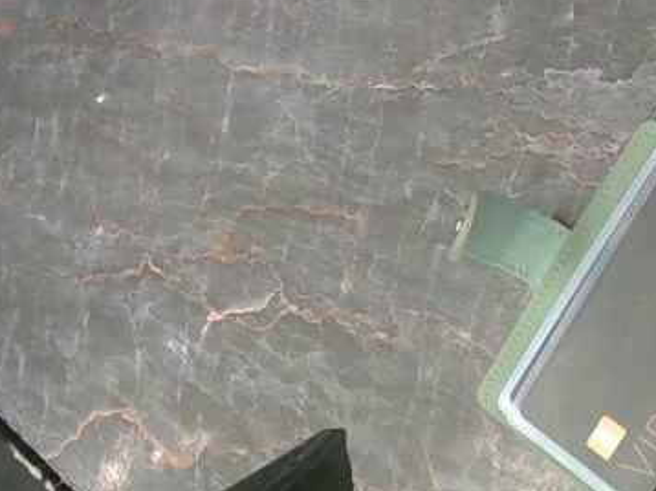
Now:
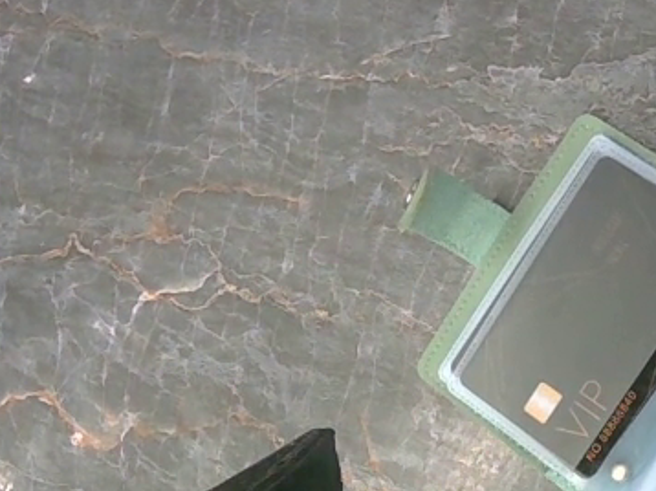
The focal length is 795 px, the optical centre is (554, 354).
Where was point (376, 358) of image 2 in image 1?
[436, 382]
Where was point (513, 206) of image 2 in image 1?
[574, 222]
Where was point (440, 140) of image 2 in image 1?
[496, 151]
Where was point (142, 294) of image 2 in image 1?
[210, 313]
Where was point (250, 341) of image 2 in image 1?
[313, 363]
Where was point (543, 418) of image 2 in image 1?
[606, 454]
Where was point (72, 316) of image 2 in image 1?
[148, 335]
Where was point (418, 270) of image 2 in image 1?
[477, 291]
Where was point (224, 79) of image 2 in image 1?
[280, 93]
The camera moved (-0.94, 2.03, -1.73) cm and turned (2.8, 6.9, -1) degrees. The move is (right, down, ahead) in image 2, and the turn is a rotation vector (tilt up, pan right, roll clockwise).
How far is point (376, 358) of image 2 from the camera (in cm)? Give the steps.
Same point in image 1: (436, 382)
Lens distortion: small
Corrected for the turn = (436, 382) rotated by (-2.8, -6.9, 1) degrees = (335, 419)
Shift in y = 419 - 358 = 61 px
Pixels from centre = 419 - 354 = 65 px
Depth = (focal length · move down - pixels from centre · move ahead) / shift = (795 · 2.03 - 65 · (-1.73)) / 61 = (1613.85 - (-112.45)) / 61 = 1726.3 / 61 = 28.3 cm
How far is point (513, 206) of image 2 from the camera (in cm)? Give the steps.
Same point in image 1: (574, 222)
Lens distortion: small
Corrected for the turn = (574, 222) rotated by (-2.8, -6.9, 1) degrees = (480, 261)
Shift in y = 261 - 206 = 55 px
Pixels from centre = 261 - 354 = -93 px
Depth = (focal length · move down - pixels from centre · move ahead) / shift = (795 · 2.03 - (-93) · (-1.73)) / 55 = (1613.85 - 160.89) / 55 = 1452.96 / 55 = 26.4 cm
